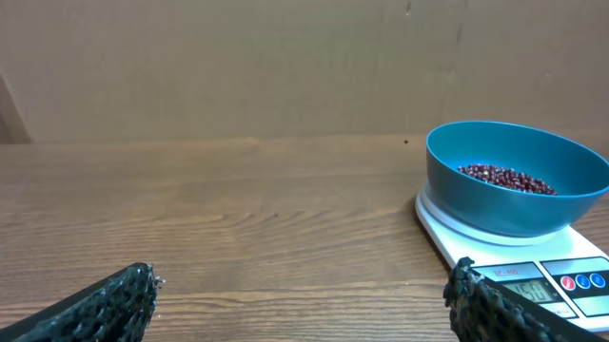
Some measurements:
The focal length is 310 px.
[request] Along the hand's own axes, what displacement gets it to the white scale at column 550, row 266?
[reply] 23.5 cm right, then 13.9 cm down, then 15.3 cm forward
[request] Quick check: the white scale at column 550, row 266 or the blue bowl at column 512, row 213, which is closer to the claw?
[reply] blue bowl
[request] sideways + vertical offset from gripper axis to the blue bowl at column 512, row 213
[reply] 18.4 cm right, then 8.1 cm down
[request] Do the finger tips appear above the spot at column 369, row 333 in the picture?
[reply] yes
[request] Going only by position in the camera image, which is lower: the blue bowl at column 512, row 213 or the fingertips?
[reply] the fingertips
